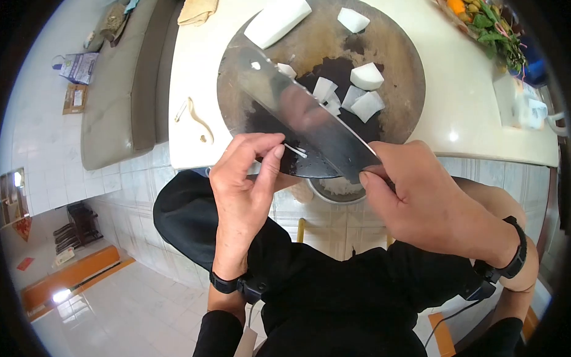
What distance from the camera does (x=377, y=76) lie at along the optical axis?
0.169 meters

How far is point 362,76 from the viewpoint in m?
0.175

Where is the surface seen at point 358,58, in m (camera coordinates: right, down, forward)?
(0.098, -0.162, 0.203)

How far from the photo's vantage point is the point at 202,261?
0.969ft

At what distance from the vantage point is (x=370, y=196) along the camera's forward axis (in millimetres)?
136

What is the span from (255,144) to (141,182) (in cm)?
139.2

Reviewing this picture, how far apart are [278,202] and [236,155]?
0.634 metres

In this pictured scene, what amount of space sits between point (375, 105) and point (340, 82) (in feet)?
0.174

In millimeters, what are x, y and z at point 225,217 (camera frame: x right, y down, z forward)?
(-62, 40, 186)

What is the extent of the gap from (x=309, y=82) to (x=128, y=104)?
0.728 metres

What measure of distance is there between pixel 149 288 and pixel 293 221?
134.1cm

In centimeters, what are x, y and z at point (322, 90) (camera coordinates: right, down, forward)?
(4.6, -11.1, 21.6)

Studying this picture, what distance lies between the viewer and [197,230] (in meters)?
0.275

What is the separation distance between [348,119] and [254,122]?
0.128m

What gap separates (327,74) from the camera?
0.217 m

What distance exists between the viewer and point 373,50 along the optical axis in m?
0.194

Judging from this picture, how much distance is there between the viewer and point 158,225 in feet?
0.914

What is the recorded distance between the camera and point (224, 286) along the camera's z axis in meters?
0.234
